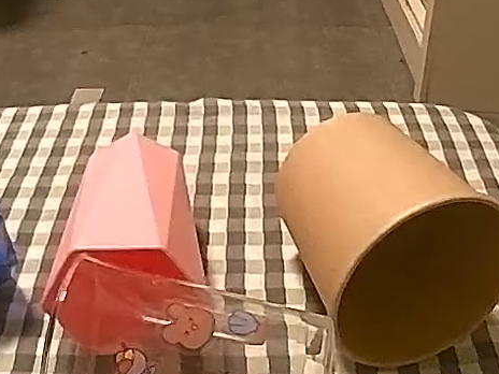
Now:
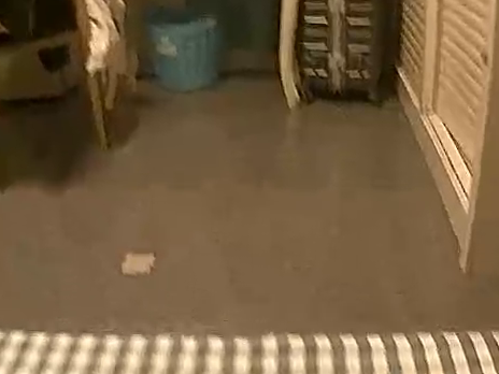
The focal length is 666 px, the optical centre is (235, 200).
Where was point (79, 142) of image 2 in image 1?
out of view
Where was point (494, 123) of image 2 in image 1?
out of view
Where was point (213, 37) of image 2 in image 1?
out of view
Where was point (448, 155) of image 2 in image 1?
out of view
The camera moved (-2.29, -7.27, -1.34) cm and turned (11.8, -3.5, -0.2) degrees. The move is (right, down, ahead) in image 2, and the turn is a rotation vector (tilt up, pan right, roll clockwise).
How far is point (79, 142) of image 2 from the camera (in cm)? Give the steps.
In image 1: out of view, so can't triangulate
Depth: about 223.3 cm
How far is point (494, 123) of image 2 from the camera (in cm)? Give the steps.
In image 1: out of view, so can't triangulate
Depth: about 124.3 cm
